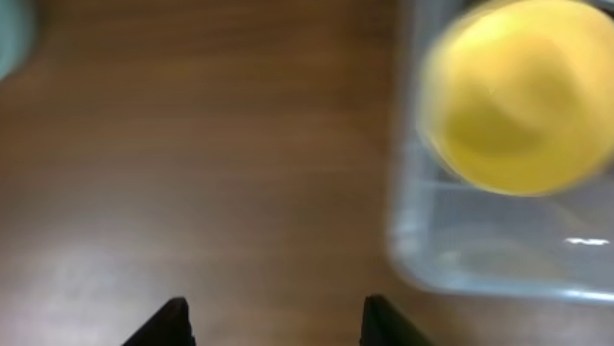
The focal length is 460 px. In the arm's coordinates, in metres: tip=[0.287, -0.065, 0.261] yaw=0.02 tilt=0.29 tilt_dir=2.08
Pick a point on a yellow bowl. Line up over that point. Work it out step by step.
Yellow bowl: pixel (531, 73)
Spot straight below the gripper: (329, 133)
Error right in the image ≈ 0.137 m
Error up in the image ≈ 0.049 m
Image right, in the arm's axes = (cos(yaw), sin(yaw)) = (cos(0.02), sin(0.02)) = (1.000, 0.020)
Image up, in the arm's axes = (-sin(yaw), cos(yaw)) = (-0.020, 1.000)
Move = error right * image right + error up * image up = 0.137 * (1.000, 0.020) + 0.049 * (-0.020, 1.000) = (0.136, 0.052) m
New position = tip + move = (0.287, -0.065) + (0.136, 0.052) = (0.423, -0.013) m
Distance to move = sqrt(0.136^2 + 0.052^2) = 0.146 m
Lined up to begin with (within 0.02 m)? 0.146 >= 0.02, so no
